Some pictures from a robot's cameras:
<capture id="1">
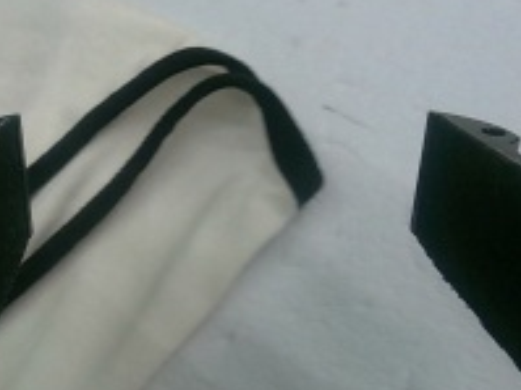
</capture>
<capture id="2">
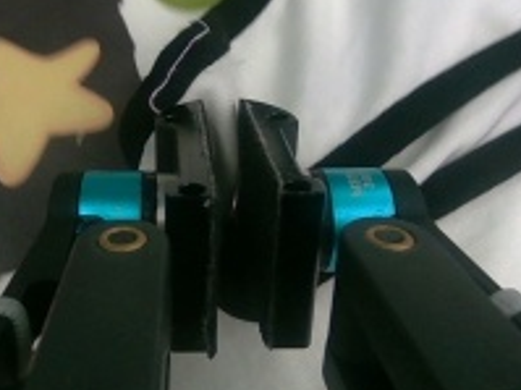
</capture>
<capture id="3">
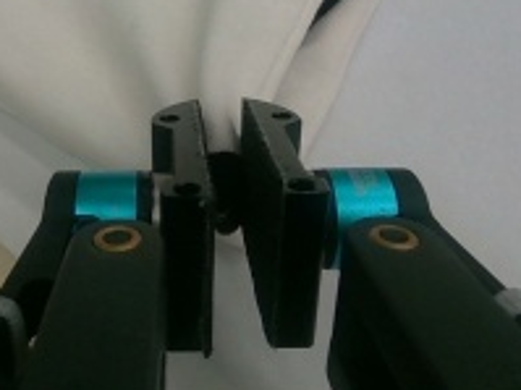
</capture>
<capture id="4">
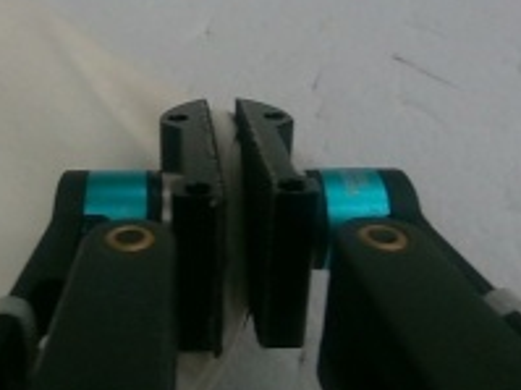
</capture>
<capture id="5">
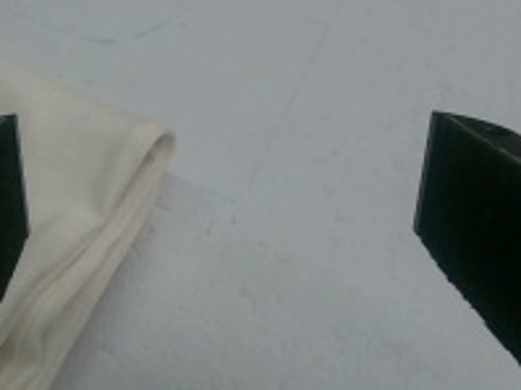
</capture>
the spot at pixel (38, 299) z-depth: 16.9 centimeters
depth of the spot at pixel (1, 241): 8.9 centimeters
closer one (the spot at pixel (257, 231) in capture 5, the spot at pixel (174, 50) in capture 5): the spot at pixel (257, 231) in capture 5
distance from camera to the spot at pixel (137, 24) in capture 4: 13.1 centimeters
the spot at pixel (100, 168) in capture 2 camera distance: 11.8 centimeters
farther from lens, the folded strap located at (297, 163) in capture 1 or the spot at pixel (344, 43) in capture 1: the spot at pixel (344, 43) in capture 1
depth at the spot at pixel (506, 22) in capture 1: 17.9 centimeters
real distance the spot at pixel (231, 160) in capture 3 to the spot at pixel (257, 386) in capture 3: 4.5 centimeters
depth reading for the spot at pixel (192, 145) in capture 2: 9.2 centimeters
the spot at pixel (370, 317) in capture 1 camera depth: 13.5 centimeters
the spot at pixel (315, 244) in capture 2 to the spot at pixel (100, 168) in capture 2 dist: 5.5 centimeters
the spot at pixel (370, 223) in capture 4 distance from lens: 7.9 centimeters
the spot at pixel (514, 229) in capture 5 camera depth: 8.9 centimeters
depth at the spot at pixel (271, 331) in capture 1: 13.3 centimeters
